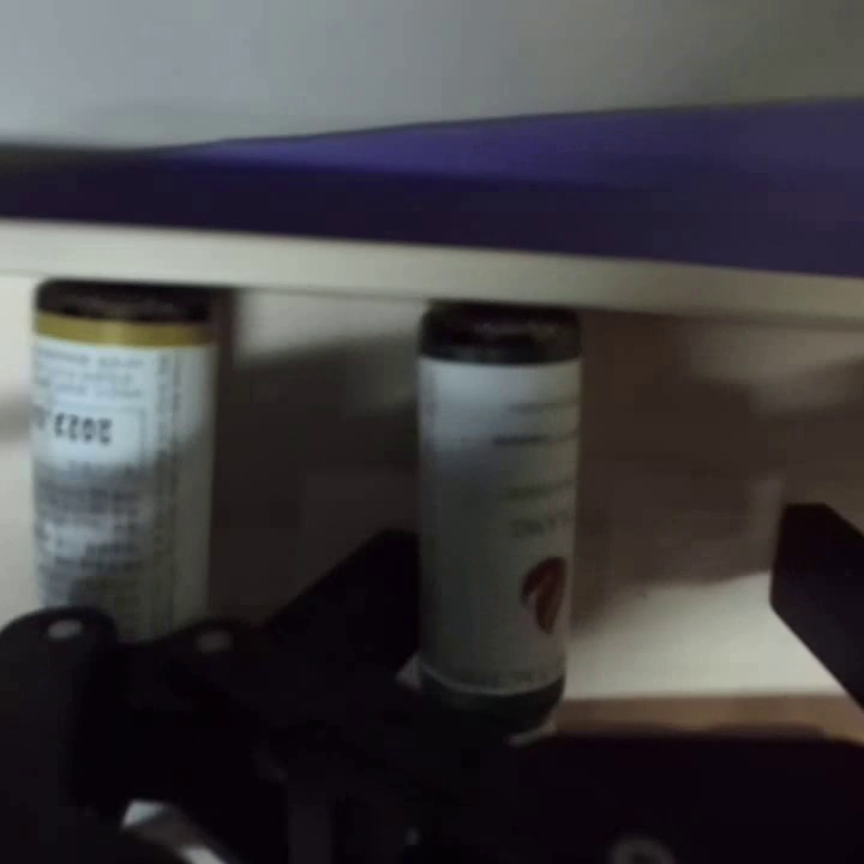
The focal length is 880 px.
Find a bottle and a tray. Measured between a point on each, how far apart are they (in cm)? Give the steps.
Bottle: pixel (496, 505), depth ≈ 13.1 cm
Tray: pixel (313, 268), depth ≈ 11.5 cm
Offset across the image ≈ 4.1 cm
Depth offset = 13.1 − 11.5 = 1.6 cm
Straight-line distance = √(offset across the image² + depth offset²) = √(4.1² + 1.6²) = 4.4 cm
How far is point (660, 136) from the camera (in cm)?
15.2
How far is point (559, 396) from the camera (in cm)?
13.0
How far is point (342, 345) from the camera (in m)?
0.15
